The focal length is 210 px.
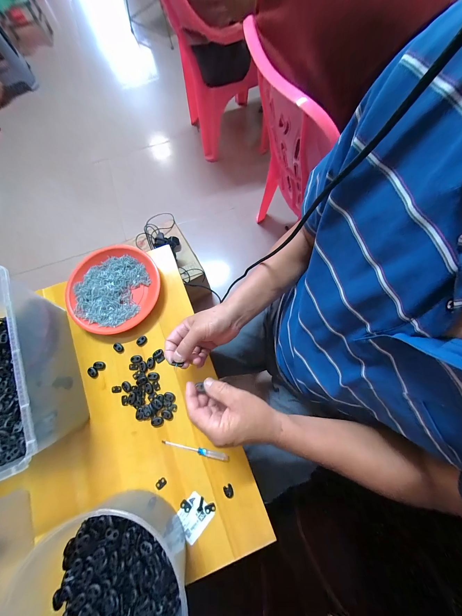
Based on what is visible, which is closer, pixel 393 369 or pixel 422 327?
pixel 422 327

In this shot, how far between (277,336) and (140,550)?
16.17 inches

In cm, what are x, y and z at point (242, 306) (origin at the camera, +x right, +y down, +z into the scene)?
(2.0, -0.3, 34.0)

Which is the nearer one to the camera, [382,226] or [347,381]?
[382,226]

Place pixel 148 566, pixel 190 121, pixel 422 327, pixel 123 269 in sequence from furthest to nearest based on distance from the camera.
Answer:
pixel 190 121 > pixel 123 269 > pixel 148 566 > pixel 422 327

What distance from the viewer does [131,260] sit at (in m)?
0.468

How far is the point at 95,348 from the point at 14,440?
178 mm

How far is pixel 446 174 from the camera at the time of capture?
0.466 feet

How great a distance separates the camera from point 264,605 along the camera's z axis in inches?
14.01

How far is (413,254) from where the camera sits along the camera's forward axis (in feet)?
0.530

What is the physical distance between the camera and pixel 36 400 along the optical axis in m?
0.350

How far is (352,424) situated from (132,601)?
421 mm

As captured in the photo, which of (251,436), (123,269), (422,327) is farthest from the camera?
(123,269)

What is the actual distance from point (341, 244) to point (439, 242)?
8.6 cm

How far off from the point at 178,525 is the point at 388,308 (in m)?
0.465

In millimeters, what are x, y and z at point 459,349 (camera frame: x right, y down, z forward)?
(168, 31, 151)

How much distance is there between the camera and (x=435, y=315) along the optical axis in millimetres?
158

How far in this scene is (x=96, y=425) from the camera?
39.3cm

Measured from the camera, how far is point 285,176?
0.653m

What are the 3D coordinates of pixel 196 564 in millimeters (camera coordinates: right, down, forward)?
(-55, 414, 332)

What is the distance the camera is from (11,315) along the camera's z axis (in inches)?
12.23

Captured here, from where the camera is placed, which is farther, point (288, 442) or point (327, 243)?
point (288, 442)

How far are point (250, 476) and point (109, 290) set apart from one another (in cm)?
46.0
